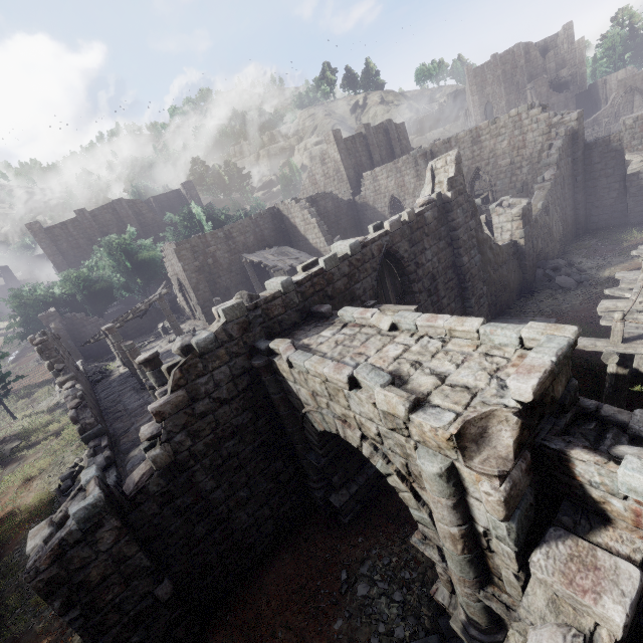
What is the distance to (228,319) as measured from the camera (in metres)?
7.12

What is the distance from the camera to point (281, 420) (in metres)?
8.04

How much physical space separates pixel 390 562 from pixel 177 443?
524 centimetres

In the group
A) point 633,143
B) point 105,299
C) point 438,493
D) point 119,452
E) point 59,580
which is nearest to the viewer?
point 438,493

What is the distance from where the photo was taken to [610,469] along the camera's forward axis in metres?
3.19

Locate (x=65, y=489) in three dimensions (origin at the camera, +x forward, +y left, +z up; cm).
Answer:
(1266, 1007, -662)

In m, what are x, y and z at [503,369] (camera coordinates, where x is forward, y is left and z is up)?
(4.08, -2.31, -0.61)

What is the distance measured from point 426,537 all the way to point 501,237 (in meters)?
15.5

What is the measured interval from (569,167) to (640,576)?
24.3 m

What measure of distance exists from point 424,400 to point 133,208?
47885 millimetres

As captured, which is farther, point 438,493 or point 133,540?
point 133,540

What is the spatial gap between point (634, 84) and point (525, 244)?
197ft

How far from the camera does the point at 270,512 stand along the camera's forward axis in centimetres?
809

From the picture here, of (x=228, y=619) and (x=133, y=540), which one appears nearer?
(x=133, y=540)

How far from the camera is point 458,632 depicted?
5.07 m

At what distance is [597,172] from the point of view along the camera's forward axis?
820 inches

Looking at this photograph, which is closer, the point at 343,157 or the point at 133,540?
the point at 133,540

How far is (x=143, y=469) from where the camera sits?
6418 mm

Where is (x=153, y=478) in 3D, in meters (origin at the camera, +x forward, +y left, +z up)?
(6.35, 3.32, -3.10)

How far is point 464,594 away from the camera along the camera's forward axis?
179 inches

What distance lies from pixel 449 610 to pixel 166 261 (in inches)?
1153

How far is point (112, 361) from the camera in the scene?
27328mm

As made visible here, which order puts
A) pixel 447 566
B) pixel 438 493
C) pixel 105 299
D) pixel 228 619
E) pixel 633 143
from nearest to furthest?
pixel 438 493, pixel 447 566, pixel 228 619, pixel 633 143, pixel 105 299
